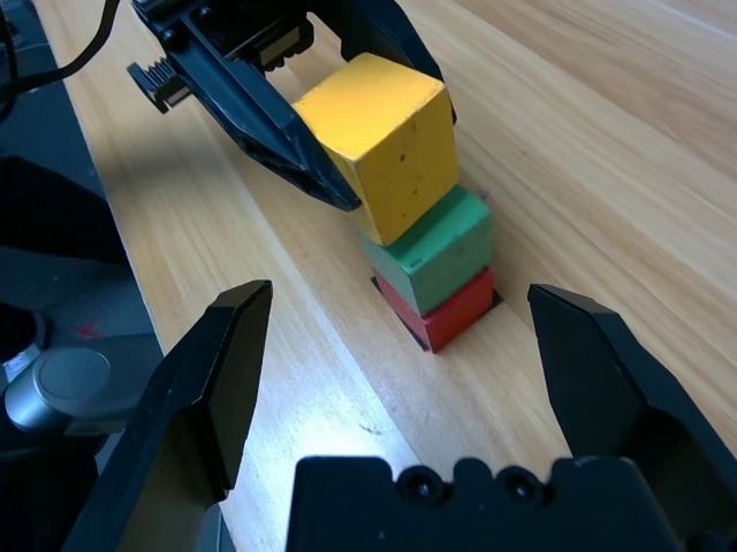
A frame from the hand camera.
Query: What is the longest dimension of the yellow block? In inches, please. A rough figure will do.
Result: Roughly 2 inches at its longest.
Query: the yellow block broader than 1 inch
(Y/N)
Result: Y
